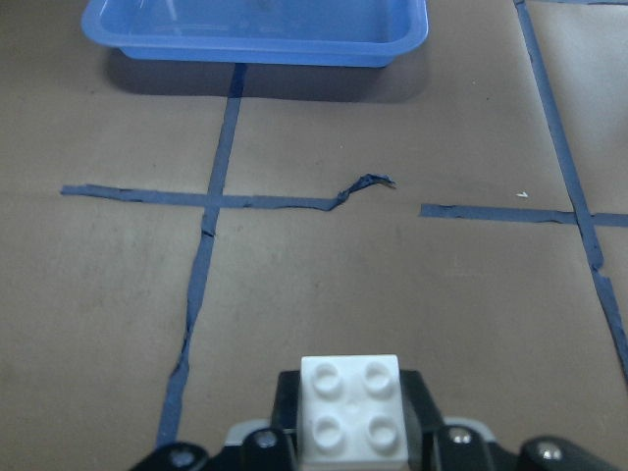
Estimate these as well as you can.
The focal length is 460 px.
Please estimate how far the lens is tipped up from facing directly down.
31 degrees.
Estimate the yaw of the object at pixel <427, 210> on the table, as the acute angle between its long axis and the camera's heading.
87 degrees.
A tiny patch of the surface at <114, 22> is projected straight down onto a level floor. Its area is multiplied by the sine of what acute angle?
15 degrees.
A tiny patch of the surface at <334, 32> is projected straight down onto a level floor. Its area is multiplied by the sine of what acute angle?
89 degrees.
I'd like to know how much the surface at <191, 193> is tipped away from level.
0 degrees.
